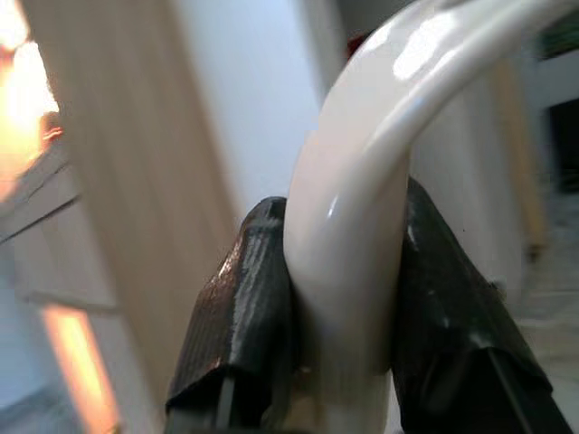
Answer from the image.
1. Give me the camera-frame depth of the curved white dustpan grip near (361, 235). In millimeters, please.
Depth: 56 millimeters.
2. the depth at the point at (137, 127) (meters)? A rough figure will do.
I'd say 0.92 meters.
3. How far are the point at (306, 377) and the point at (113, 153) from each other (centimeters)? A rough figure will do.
Approximately 95 centimeters.
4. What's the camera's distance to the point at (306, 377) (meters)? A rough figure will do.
Somewhere near 0.07 meters.
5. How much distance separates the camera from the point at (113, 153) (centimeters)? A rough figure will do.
It's about 89 centimeters away.
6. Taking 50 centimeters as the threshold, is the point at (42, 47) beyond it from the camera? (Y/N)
Y.
